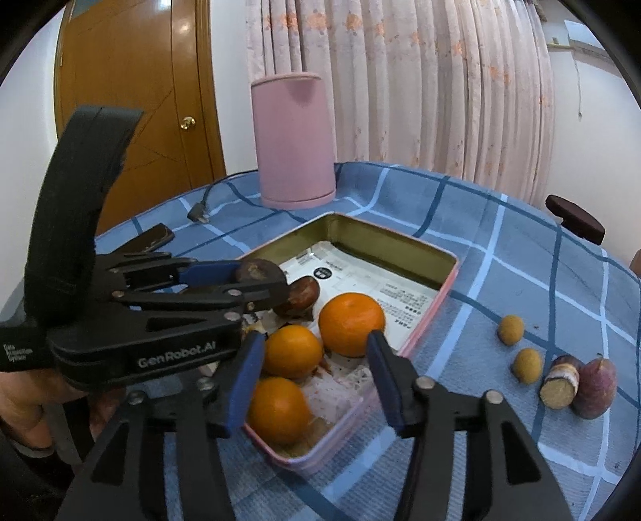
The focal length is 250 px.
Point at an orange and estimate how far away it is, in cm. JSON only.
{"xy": [345, 321], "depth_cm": 15.5}
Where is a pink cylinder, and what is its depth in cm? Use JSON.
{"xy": [292, 125], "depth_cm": 31.7}
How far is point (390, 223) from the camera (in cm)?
34.0
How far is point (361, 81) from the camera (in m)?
0.78
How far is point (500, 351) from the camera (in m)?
0.15
